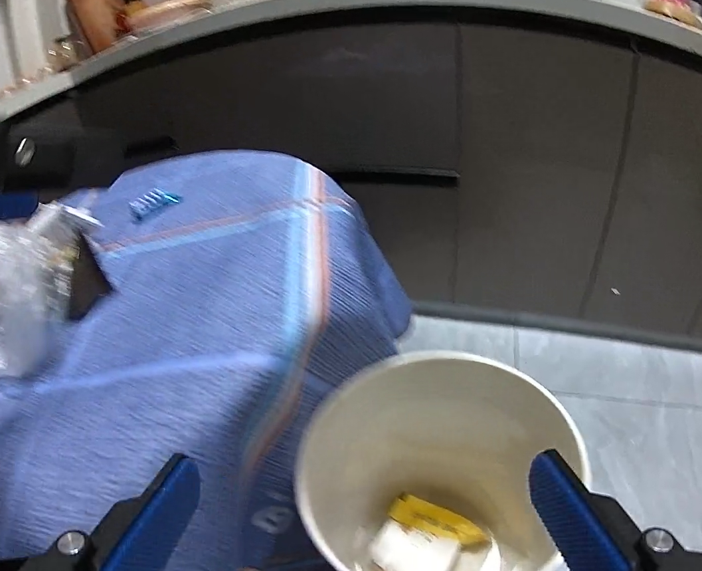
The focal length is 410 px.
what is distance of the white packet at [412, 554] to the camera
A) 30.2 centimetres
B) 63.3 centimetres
A
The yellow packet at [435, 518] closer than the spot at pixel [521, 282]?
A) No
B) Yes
B
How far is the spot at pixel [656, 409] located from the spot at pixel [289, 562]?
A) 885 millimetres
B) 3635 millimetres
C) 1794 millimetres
A
